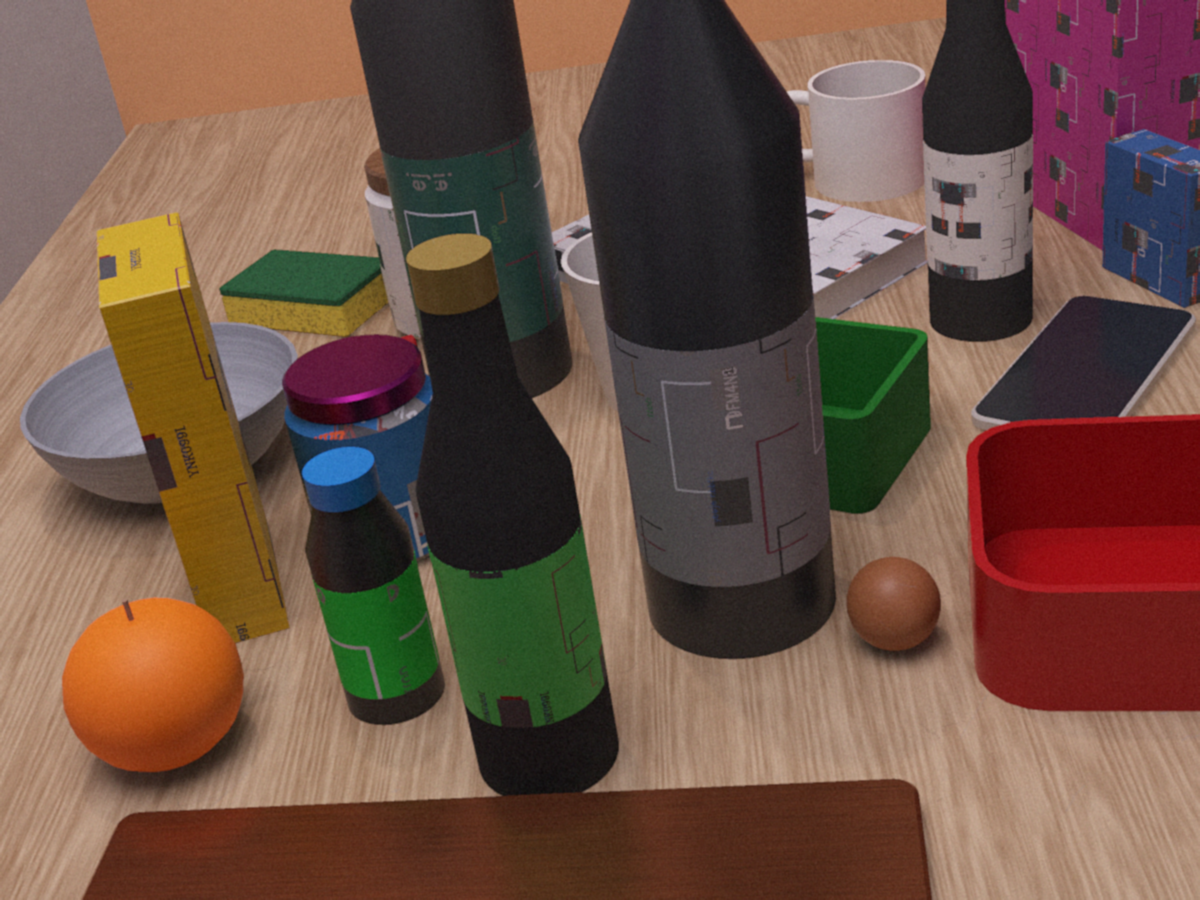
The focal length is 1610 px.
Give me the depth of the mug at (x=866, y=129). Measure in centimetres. 110.7cm
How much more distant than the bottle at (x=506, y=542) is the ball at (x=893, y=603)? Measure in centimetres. 9.2cm
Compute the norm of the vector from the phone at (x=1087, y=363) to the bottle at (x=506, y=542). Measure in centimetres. 42.8cm
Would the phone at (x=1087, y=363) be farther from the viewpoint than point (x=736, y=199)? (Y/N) Y
